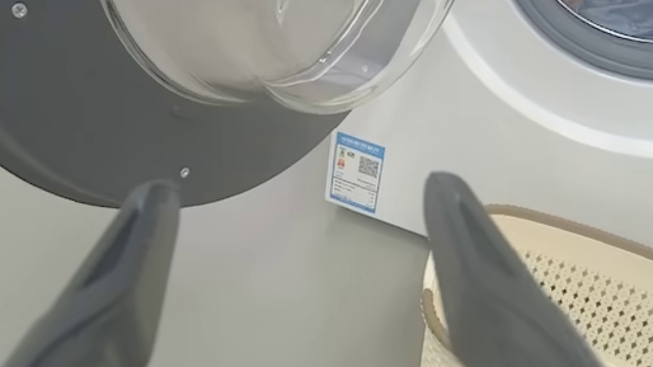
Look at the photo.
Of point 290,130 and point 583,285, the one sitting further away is point 583,285.
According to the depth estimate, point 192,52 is 33cm from the camera.
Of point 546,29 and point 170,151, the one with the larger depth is point 546,29.
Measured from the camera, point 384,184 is 74cm away.
